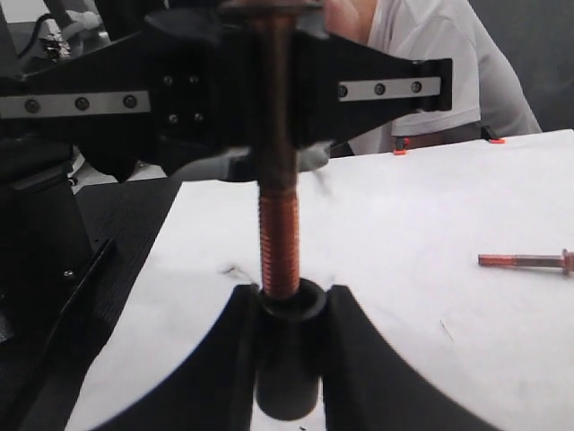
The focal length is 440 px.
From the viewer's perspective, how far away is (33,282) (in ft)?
1.25

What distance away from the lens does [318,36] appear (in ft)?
0.29

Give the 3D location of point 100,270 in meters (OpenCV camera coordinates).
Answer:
(-0.179, 0.070, 0.411)

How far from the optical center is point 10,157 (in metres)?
0.33

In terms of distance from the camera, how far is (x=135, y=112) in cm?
15.0

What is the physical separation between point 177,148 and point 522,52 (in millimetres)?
1287

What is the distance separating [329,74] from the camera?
9.2cm

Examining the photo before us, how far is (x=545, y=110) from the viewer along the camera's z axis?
123.4 cm

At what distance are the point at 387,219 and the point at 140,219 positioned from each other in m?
0.28

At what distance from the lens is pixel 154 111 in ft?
0.47

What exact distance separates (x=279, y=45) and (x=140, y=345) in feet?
0.95

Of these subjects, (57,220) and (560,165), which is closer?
(57,220)

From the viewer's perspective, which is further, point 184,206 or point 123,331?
point 184,206

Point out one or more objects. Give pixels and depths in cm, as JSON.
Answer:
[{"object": "loose bolt", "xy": [529, 260], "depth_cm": 37.1}, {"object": "black sleeve", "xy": [287, 382], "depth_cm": 10.1}]

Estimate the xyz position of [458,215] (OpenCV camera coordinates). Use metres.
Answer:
(0.176, 0.022, 0.465)

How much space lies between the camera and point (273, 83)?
3.46 inches

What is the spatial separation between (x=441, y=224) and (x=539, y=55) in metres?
0.99

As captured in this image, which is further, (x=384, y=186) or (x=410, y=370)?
(x=384, y=186)
